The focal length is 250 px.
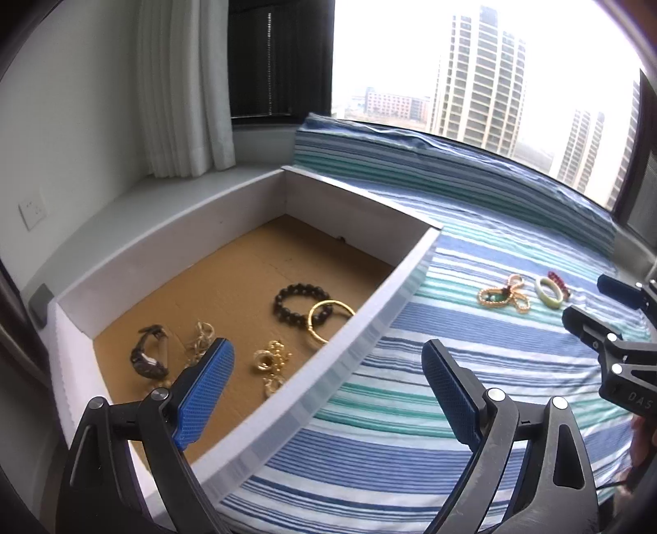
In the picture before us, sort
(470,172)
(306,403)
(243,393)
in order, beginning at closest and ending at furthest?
1. (306,403)
2. (243,393)
3. (470,172)

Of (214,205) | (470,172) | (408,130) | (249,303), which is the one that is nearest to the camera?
(249,303)

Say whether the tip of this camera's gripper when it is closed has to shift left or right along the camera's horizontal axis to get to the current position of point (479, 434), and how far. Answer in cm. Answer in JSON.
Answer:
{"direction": "right", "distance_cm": 4.8}

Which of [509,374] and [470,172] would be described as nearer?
[509,374]

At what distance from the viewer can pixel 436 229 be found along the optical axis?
0.309m

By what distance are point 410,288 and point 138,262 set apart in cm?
37.8

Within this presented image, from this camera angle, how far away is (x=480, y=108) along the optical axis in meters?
0.573

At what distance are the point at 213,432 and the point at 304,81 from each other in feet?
2.918

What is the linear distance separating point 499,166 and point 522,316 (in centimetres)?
45.7

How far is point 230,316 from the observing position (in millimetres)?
312

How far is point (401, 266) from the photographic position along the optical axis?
25.2 cm

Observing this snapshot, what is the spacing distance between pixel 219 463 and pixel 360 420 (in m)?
0.154

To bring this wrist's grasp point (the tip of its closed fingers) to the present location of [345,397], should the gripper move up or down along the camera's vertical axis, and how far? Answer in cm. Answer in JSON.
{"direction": "down", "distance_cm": 9.8}

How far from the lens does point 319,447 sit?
0.666ft

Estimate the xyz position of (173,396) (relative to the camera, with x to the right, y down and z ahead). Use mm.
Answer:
(-52, 42, 67)

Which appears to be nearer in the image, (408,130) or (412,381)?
(412,381)

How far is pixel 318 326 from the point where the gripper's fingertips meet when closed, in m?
0.180

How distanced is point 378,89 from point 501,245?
0.588 m

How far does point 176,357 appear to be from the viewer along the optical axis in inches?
10.24

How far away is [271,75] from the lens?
2.109 ft

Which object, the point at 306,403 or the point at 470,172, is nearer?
the point at 306,403

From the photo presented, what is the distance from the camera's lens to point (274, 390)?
241 millimetres

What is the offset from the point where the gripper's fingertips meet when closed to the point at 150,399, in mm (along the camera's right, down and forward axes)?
(-60, 9, -68)

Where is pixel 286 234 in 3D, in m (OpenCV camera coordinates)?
(-0.073, -0.067, 0.446)

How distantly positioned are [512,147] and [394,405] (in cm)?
87.1

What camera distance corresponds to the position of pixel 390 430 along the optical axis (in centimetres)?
21.5

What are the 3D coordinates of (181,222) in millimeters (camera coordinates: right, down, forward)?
(-214, -74, 325)
